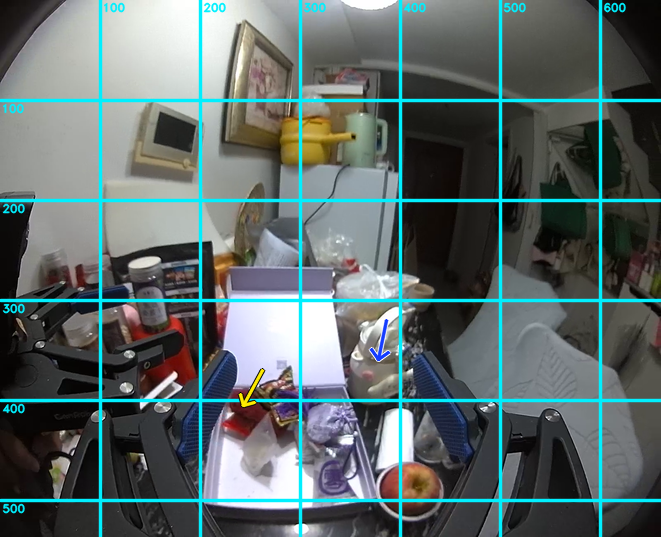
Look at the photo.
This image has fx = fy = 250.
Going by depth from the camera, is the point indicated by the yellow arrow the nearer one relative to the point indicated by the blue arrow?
yes
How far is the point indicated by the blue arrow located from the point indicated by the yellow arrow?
Close to 231 millimeters.
